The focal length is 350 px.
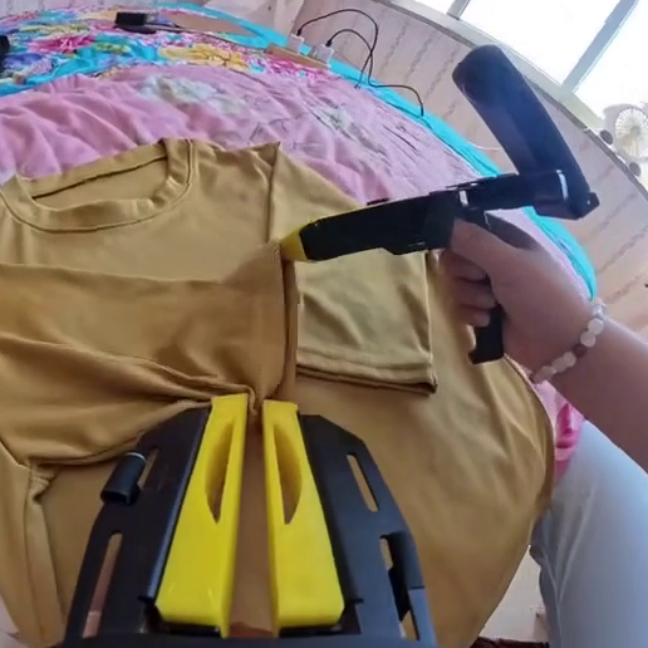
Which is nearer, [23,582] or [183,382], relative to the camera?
[23,582]

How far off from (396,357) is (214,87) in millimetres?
492

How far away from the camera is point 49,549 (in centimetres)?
10.6

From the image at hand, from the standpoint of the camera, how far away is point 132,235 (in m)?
0.243

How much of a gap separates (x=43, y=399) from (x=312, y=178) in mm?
326

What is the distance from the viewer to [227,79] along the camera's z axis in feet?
1.777

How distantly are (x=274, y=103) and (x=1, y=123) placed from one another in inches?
15.16

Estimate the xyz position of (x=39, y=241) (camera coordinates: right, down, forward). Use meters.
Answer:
(-0.205, -0.073, 0.207)

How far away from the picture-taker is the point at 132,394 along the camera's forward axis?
6.87 inches

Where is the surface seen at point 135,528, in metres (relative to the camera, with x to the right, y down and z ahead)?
(-0.041, 0.044, 0.061)

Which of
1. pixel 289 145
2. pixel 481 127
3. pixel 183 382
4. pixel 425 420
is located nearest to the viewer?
pixel 183 382

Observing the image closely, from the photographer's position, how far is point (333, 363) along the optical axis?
23.9 centimetres

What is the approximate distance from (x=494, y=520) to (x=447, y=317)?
0.182 metres

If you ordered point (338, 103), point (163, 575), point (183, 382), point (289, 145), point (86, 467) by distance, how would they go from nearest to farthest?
1. point (163, 575)
2. point (86, 467)
3. point (183, 382)
4. point (289, 145)
5. point (338, 103)

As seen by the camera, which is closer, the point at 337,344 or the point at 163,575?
the point at 163,575

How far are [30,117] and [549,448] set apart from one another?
2.160 ft

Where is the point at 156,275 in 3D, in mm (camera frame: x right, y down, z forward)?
(-115, -37, 229)

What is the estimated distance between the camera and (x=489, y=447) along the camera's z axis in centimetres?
26.1

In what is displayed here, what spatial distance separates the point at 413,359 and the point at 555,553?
301 millimetres

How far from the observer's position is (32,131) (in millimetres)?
264

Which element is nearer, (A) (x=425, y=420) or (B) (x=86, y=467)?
(B) (x=86, y=467)

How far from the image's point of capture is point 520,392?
0.324 m

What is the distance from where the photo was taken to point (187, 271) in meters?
0.243
